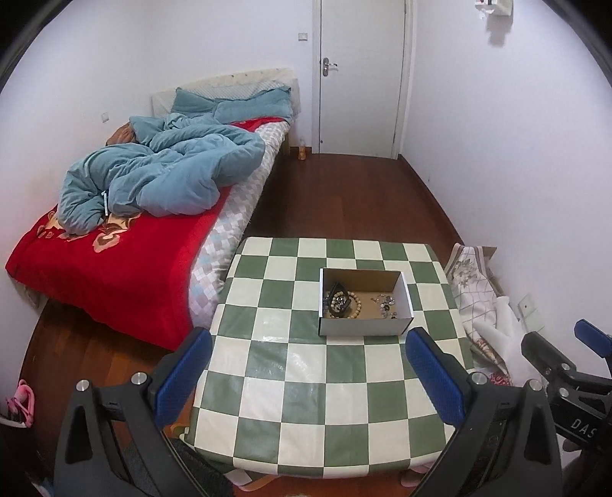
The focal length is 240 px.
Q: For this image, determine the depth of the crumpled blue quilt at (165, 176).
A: 61.0 cm.
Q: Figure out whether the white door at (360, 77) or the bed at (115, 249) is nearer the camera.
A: The bed.
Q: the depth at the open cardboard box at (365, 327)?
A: 42.6 cm.
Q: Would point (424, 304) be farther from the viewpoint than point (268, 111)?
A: No.
